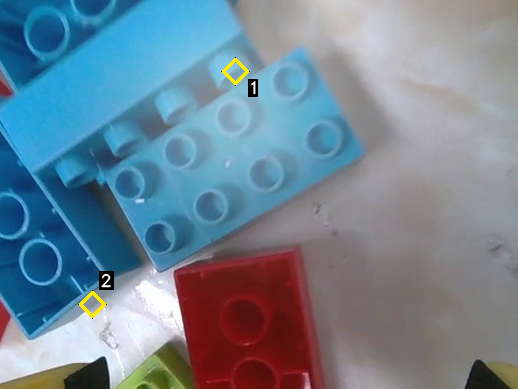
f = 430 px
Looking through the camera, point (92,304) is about 13 cm away.
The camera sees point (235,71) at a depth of 10 cm.
